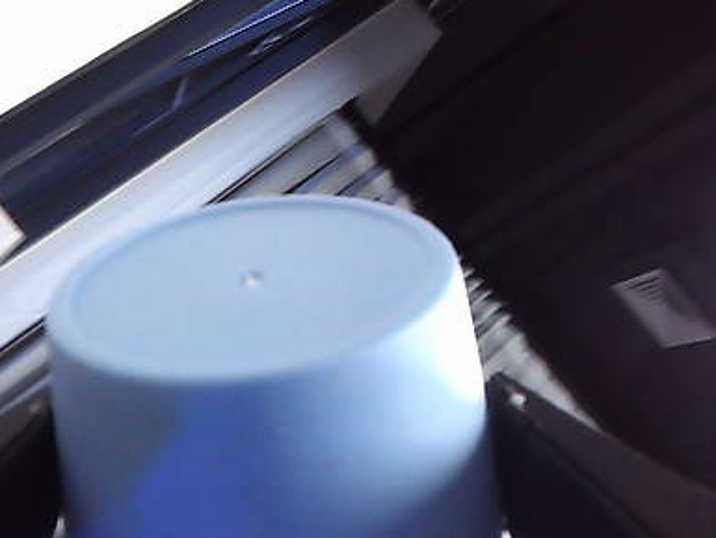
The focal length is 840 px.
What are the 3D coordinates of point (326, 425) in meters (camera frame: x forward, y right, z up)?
(0.094, -0.004, -0.017)

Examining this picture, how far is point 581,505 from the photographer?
0.10 m

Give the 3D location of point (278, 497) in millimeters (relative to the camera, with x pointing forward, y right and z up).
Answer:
(94, -9, -25)

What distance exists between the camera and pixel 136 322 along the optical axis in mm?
101

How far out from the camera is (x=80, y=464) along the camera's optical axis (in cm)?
10.3

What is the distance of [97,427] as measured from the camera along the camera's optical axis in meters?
0.10

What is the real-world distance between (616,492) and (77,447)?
63mm

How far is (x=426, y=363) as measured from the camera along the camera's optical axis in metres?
0.10

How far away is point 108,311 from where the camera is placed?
0.10 meters

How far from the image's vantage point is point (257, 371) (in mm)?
93

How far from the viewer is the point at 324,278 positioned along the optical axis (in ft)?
0.35

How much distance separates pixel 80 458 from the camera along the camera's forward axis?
4.02 inches

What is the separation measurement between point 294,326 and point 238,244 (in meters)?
0.02

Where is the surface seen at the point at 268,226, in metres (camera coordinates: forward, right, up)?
(0.119, -0.013, 0.006)

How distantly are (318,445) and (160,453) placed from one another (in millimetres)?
18
